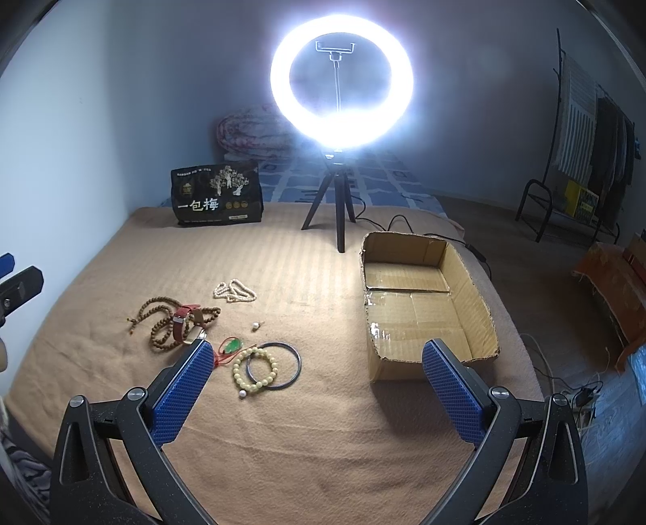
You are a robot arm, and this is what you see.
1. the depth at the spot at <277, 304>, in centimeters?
38.6
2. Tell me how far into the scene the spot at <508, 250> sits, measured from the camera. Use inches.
44.9
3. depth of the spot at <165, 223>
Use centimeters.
60.2
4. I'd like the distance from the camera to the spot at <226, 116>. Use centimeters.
100.6
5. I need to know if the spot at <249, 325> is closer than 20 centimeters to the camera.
nope
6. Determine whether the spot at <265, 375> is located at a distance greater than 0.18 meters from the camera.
yep
